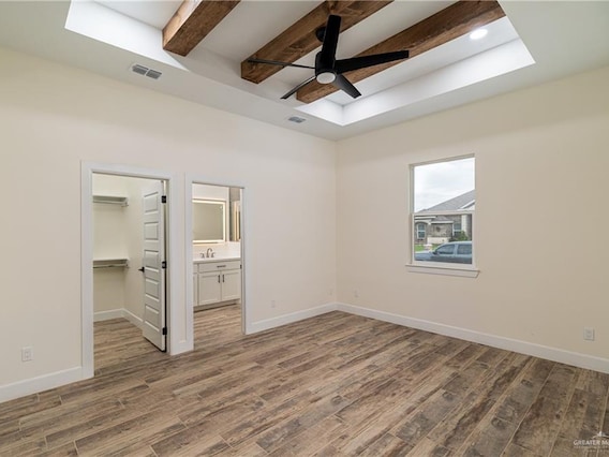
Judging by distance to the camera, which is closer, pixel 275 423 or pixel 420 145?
pixel 275 423

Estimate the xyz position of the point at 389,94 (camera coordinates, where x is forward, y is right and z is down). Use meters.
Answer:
(4.51, 1.18, -1.86)

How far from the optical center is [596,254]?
11.4 feet

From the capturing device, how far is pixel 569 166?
142 inches

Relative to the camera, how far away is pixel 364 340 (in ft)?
14.1

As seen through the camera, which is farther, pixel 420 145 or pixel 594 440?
pixel 420 145

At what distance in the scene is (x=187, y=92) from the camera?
376 cm

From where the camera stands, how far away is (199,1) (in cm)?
249

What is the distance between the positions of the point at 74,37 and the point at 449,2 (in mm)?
3275

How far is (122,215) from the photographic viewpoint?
17.9ft

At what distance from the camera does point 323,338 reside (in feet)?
14.4

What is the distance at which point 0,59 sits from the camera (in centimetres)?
273

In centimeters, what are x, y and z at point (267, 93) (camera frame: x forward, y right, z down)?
(403, -47, -170)

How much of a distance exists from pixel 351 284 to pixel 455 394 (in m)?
2.86

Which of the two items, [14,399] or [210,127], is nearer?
[14,399]

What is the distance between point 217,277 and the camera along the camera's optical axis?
6.02 m

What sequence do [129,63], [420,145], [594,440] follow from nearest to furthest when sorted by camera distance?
1. [594,440]
2. [129,63]
3. [420,145]

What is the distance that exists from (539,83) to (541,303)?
2.51 m

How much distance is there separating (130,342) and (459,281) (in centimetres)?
452

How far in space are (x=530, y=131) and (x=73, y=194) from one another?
16.6ft

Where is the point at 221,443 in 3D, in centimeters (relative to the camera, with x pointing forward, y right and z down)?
(221, -58, 150)

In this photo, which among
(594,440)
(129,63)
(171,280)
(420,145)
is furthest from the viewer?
(420,145)

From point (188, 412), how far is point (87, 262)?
1808 millimetres
